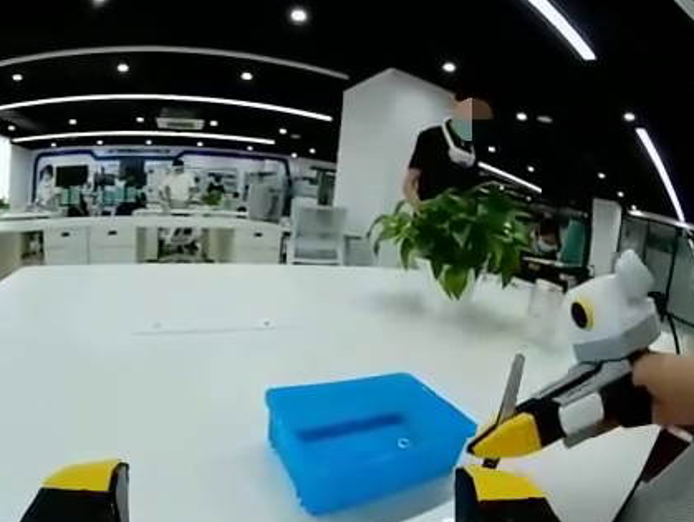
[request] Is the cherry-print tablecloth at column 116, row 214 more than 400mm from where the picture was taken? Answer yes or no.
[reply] Not in frame.
[request] Point to a potted plant.
[reply] column 459, row 234
